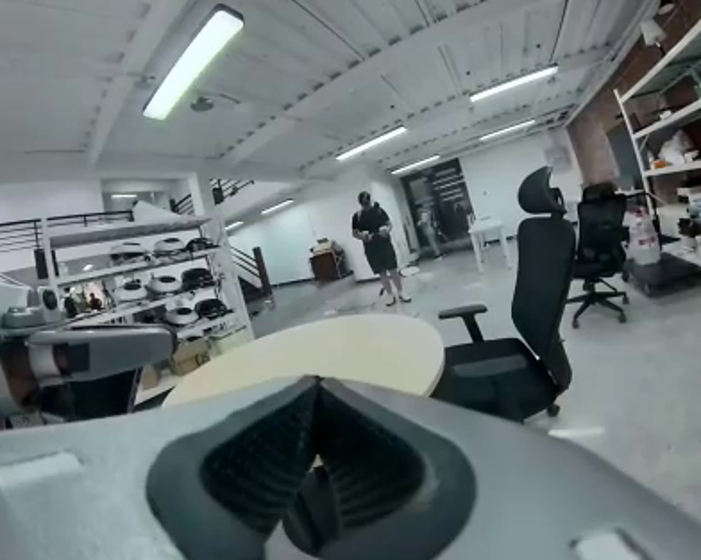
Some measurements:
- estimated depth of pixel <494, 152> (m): 4.74
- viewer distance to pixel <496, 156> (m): 4.75
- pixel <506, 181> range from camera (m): 4.83
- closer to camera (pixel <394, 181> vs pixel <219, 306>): pixel <219, 306>
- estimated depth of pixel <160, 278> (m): 2.38
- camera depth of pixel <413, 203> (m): 5.29
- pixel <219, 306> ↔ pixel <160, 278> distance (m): 0.79
